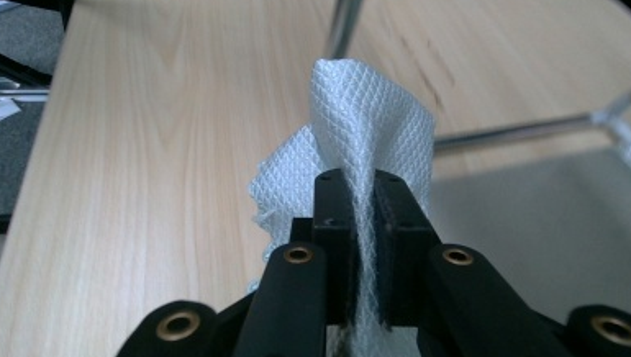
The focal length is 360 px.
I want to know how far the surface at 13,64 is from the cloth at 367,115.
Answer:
1201 mm.
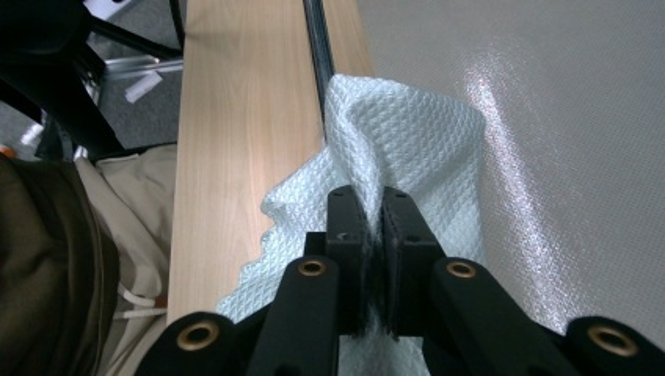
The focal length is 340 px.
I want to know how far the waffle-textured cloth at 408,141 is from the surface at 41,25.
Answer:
447 mm.
